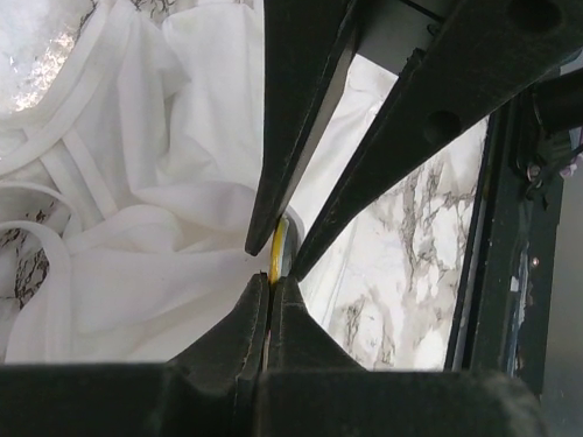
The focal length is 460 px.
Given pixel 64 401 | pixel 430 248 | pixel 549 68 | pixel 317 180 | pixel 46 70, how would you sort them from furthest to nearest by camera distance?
pixel 430 248, pixel 317 180, pixel 46 70, pixel 549 68, pixel 64 401

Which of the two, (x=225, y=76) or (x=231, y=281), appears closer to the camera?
(x=231, y=281)

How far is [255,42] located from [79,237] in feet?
0.552

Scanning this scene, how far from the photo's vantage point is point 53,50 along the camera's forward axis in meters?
0.226

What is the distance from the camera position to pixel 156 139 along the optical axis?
0.774ft

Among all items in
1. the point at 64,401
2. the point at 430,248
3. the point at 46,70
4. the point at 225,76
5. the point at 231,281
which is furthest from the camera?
the point at 430,248

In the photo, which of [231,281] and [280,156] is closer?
[280,156]

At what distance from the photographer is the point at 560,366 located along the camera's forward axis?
1.601ft

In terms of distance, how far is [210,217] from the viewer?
19.2 cm

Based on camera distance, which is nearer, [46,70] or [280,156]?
[280,156]

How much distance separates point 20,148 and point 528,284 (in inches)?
18.30

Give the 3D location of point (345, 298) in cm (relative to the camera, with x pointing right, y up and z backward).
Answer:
(3.8, -5.6, -31.8)

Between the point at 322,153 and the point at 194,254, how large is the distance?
0.519ft

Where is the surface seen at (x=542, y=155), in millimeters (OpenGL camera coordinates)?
(286, 71, -515)

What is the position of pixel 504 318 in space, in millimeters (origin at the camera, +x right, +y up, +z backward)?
(207, -98, -439)

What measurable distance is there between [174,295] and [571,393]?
0.503m

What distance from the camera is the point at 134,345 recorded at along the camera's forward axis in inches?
7.49

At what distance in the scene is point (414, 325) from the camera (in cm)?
35.9

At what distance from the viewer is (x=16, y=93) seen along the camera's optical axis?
213mm

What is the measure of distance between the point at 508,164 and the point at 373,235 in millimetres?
228

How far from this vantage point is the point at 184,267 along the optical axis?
7.21 inches

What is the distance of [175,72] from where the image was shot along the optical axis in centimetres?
23.7

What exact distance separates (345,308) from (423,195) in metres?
0.133
